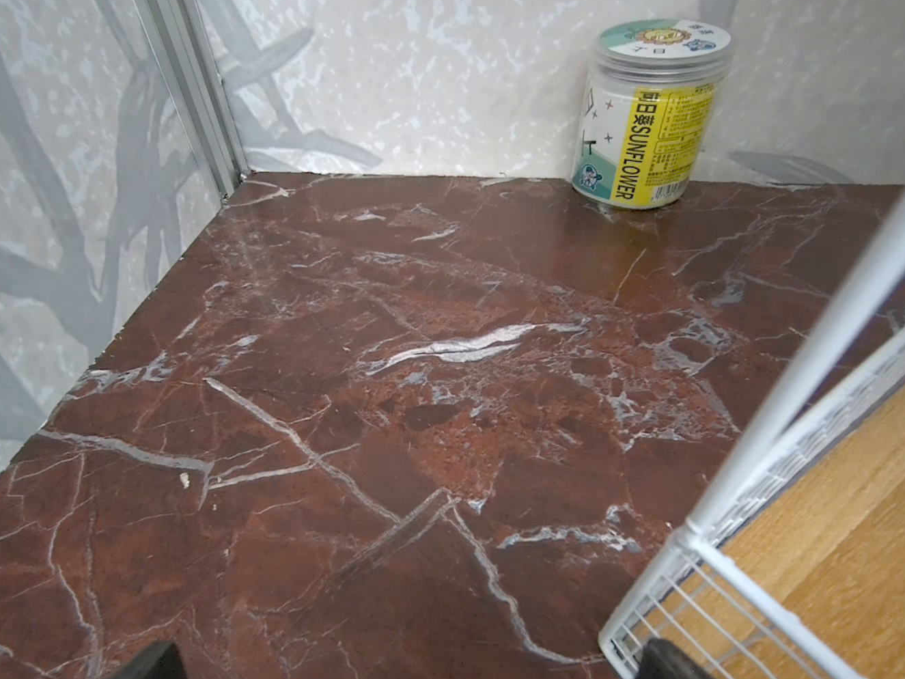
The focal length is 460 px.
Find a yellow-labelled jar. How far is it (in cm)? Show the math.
Location: (659, 65)
Edges: (584, 97), (706, 124)
Size in the image = sqrt((706 - 584)^2 + (124 - 97)^2) = 125 px
True size: about 7.8 cm
Depth = focal length * true size / size in the image = 460 * 7.8 / 125 = 28.7 cm
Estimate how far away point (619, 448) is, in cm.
21.1
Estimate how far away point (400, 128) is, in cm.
39.3
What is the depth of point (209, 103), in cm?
38.5
